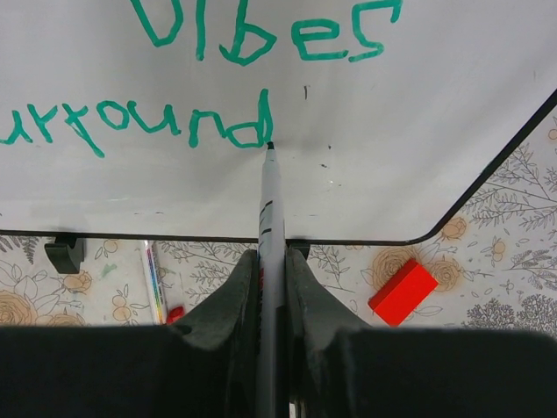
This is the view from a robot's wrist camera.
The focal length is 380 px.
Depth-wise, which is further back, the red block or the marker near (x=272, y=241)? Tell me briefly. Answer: The red block.
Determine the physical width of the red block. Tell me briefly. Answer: 29 mm or so.
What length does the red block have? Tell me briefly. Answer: Looks like 50 mm.
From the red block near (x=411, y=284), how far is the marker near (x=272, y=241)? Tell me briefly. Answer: roughly 191 mm
